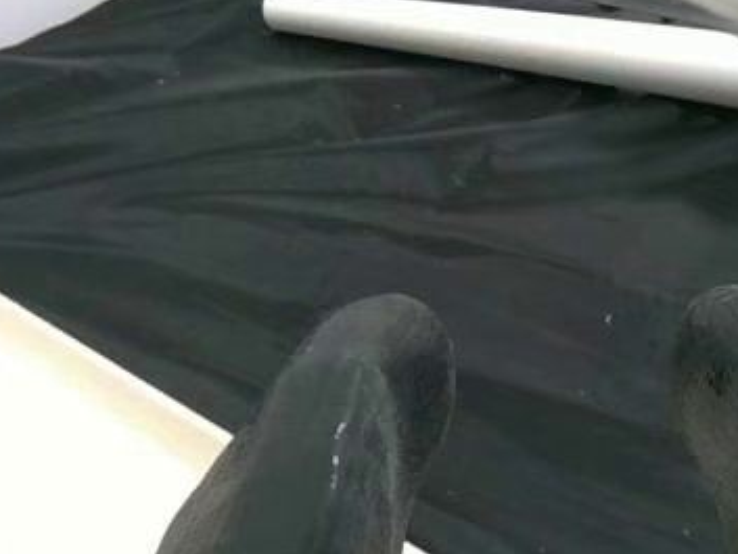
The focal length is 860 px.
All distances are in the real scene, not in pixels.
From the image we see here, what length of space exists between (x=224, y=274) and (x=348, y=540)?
339mm

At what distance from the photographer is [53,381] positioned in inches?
13.25

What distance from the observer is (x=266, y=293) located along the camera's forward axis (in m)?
0.38

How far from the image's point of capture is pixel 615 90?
18.94 inches

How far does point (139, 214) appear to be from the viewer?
1.453 feet

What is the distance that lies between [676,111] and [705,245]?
122 millimetres

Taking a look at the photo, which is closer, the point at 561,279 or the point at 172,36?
the point at 561,279

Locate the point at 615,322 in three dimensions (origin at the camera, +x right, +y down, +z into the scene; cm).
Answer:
(9.9, 1.8, 32.9)

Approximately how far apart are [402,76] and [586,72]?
0.391ft

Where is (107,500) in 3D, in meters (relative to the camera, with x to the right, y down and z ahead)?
(-0.083, 0.072, 0.285)

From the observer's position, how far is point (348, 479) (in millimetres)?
64

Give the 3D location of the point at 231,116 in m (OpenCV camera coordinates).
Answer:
(-0.080, -0.095, 0.518)

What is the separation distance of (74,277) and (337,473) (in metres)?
0.36

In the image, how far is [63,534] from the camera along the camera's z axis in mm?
276

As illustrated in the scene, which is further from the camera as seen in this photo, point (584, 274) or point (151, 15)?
point (151, 15)

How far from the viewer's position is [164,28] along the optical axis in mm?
635

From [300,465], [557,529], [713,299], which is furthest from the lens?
[557,529]

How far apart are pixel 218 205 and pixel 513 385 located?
19.8 centimetres

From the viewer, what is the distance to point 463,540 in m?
0.26

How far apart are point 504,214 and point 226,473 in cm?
34.7

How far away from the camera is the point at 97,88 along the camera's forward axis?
56.4 centimetres

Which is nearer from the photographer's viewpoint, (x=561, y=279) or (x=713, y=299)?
(x=713, y=299)

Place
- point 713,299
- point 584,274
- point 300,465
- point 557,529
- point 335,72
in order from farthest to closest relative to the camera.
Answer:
1. point 335,72
2. point 584,274
3. point 557,529
4. point 713,299
5. point 300,465
